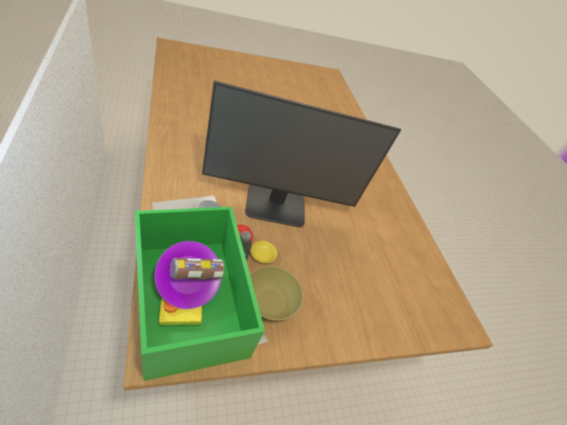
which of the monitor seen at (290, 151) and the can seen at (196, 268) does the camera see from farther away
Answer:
The monitor
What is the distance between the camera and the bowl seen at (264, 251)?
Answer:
115.8cm
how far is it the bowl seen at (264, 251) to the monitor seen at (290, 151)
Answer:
33.4cm
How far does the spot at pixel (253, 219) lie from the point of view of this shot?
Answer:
124.2cm
